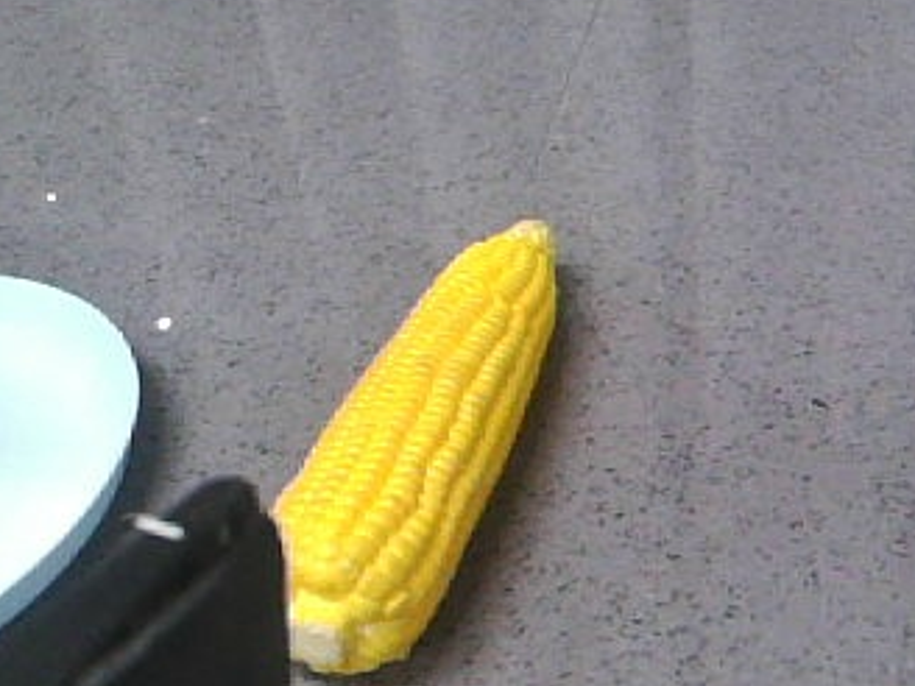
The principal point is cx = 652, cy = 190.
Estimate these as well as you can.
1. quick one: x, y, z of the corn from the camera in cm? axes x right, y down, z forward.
(-6.9, 8.1, 34.5)
